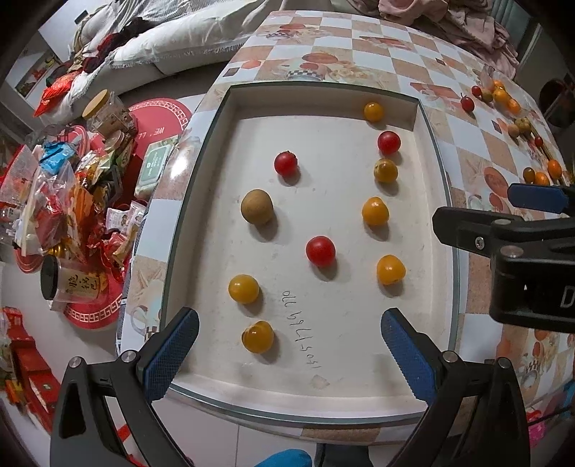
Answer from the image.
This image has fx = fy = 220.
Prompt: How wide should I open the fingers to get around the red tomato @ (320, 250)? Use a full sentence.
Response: Measured across, the red tomato @ (320, 250) comes to 0.020 metres.

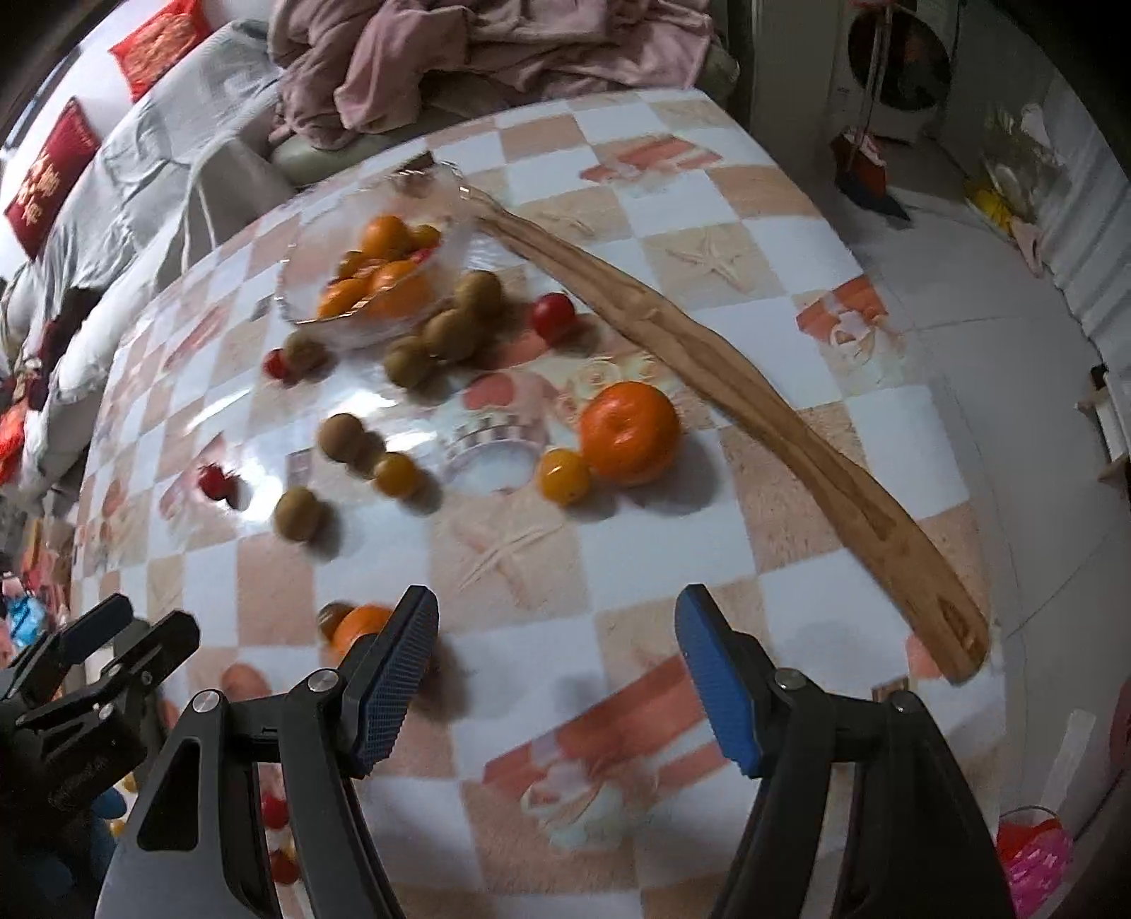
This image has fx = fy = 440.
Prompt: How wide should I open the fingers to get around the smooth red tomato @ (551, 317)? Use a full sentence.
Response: Measured across, the smooth red tomato @ (551, 317) comes to 0.021 metres.

